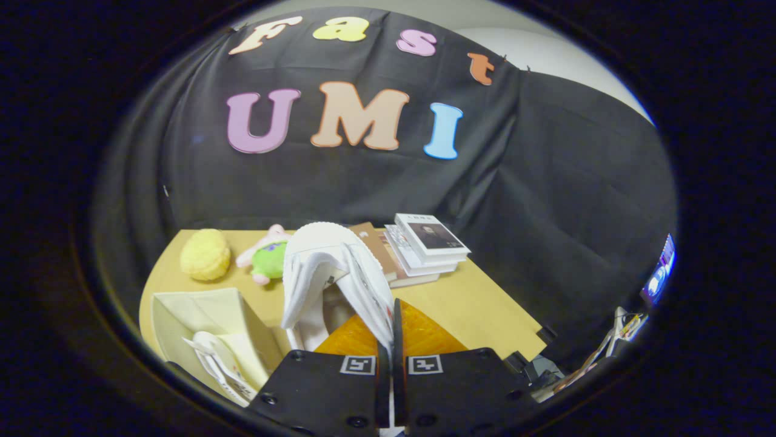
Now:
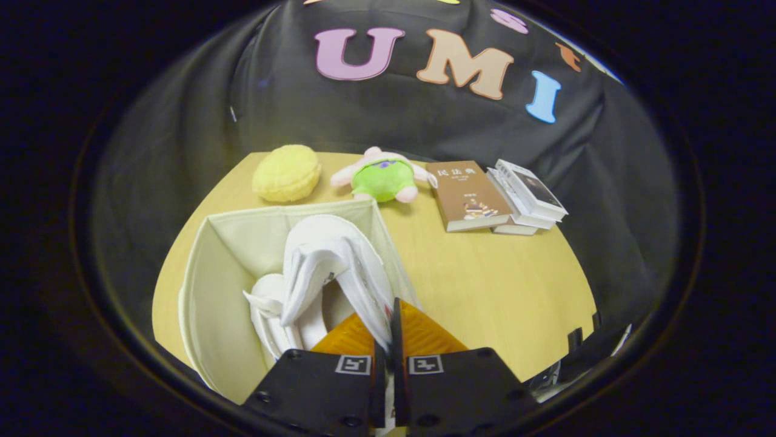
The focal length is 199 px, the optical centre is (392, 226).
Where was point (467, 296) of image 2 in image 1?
hidden
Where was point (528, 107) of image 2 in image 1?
[427, 148]
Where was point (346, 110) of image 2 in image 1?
[255, 186]
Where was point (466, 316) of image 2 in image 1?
hidden
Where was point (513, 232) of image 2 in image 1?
[411, 283]
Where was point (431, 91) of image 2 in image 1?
[327, 155]
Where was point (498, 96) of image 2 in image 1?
[394, 145]
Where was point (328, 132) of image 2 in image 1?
[244, 207]
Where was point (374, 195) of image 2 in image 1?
[267, 274]
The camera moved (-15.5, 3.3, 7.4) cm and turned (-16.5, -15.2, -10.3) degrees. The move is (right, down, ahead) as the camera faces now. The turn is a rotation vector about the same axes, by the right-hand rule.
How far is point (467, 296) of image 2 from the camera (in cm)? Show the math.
In image 1: hidden, so can't triangulate
Depth: about 33.1 cm
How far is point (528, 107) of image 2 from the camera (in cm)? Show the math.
In image 1: (427, 148)
Lens distortion: too large to triangulate
Depth: about 54.5 cm
